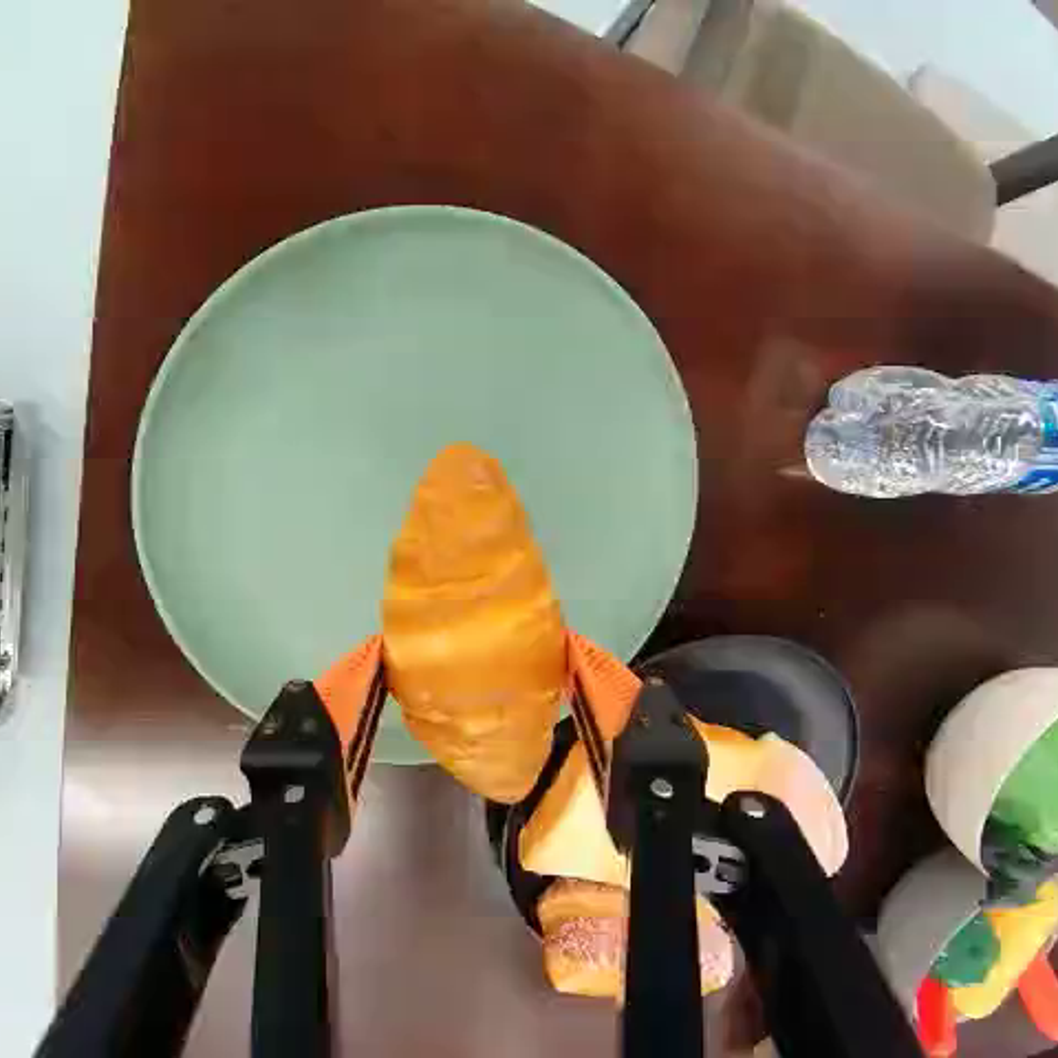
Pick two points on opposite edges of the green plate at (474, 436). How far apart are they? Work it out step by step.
Real size: about 24.0 cm
Endpoints: (132, 492), (685, 403)
Size in pixels = sqrt((685 - 132)^2 + (492 - 403)^2) = 560 px
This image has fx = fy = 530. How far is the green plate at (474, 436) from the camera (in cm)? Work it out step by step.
Depth = focal length * real size / size in pixels = 530 * 24.0 / 560 = 22.7 cm
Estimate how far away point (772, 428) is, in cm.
28.3
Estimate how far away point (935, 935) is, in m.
0.385
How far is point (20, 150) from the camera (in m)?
0.701
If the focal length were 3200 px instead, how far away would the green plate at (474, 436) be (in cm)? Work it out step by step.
Depth = focal length * real size / size in pixels = 3200 * 24.0 / 560 = 137.1 cm
